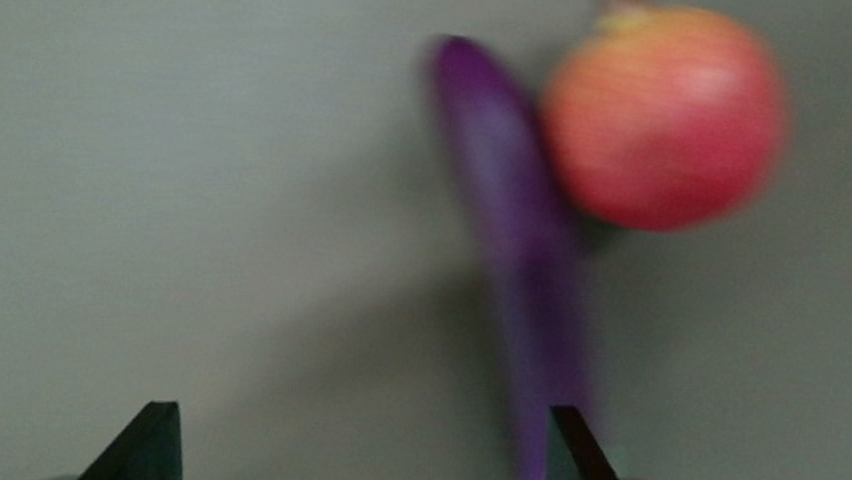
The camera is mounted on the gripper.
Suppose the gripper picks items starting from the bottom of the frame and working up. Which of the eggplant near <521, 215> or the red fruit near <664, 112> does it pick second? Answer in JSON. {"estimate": "the red fruit"}
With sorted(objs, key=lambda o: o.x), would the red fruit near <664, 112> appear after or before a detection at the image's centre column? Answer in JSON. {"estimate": "after"}
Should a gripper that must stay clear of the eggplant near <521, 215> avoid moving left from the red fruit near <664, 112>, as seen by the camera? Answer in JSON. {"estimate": "yes"}
